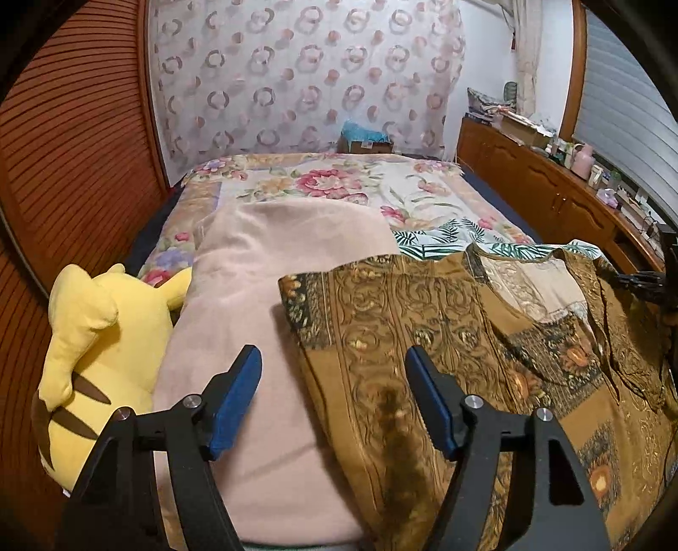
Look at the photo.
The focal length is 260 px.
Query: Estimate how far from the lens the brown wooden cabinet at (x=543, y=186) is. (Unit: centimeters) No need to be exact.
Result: 108
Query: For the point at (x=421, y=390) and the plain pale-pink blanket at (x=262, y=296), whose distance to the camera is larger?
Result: plain pale-pink blanket at (x=262, y=296)
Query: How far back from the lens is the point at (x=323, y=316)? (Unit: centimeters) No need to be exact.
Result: 14
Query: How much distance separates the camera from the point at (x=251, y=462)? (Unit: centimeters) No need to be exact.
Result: 10
